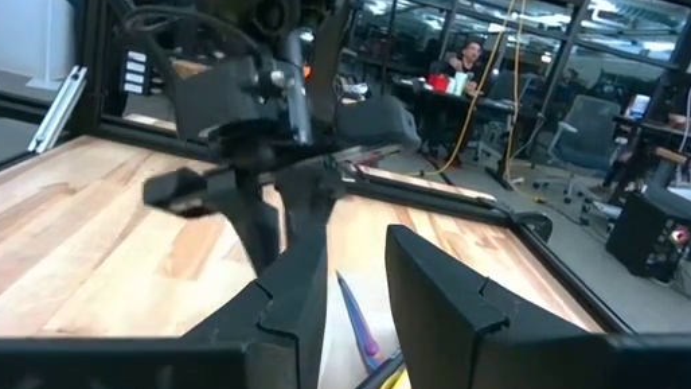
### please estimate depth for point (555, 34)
Roughly 4.11m.

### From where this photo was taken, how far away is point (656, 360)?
Approximately 0.04m.

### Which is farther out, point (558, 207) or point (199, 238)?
My answer is point (558, 207).

